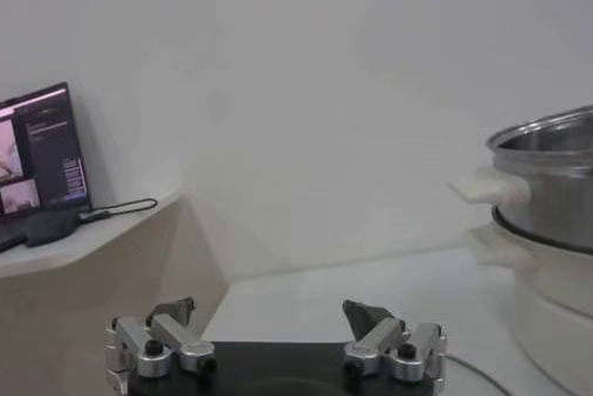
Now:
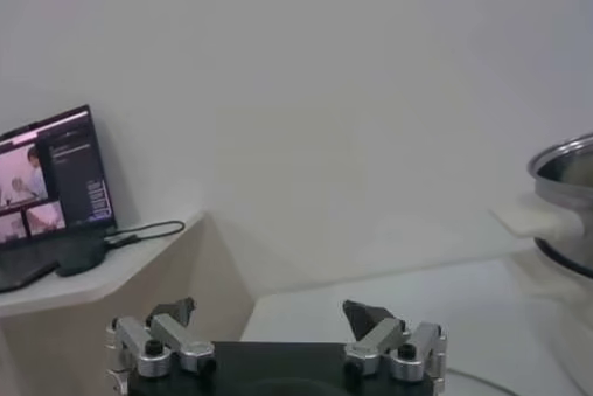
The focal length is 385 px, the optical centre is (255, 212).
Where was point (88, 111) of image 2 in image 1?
[66, 88]
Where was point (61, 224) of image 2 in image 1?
[35, 203]
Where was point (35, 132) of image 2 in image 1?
[12, 108]
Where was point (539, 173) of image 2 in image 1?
[498, 146]
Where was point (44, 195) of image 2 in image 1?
[19, 173]
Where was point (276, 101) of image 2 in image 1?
[254, 83]
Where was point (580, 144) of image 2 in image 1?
[539, 125]
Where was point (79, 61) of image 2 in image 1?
[59, 37]
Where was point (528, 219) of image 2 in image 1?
[480, 185]
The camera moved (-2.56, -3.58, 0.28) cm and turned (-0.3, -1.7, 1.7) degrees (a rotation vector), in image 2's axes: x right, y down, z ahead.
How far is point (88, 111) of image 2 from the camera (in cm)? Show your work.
Match in image 1: (66, 88)
Lens distortion: small
Without the rotation = (66, 88) rotated by (0.3, 1.7, -1.7) degrees = (76, 93)
Shift in y = 93 − 111 = -18 px
Pixels from centre = 93 − 212 = -119 px
Depth = (focal length × move down − pixels from centre × move ahead) / shift = (385 × (-3.58) − (-119) × 0.28) / (-18) = (-1378.3 − (-33.32)) / (-18) = -1344.98 / (-18) = 74.7 cm
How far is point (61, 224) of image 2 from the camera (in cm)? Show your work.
Match in image 1: (35, 203)
Lens distortion: small
Without the rotation = (35, 203) rotated by (0.3, 1.7, -1.7) degrees = (50, 207)
Shift in y = 207 − 224 = -17 px
Pixels from centre = 207 − 212 = -5 px
Depth = (focal length × move down − pixels from centre × move ahead) / shift = (385 × (-3.58) − (-5) × 0.28) / (-17) = (-1378.3 − (-1.4)) / (-17) = -1376.9 / (-17) = 81.0 cm
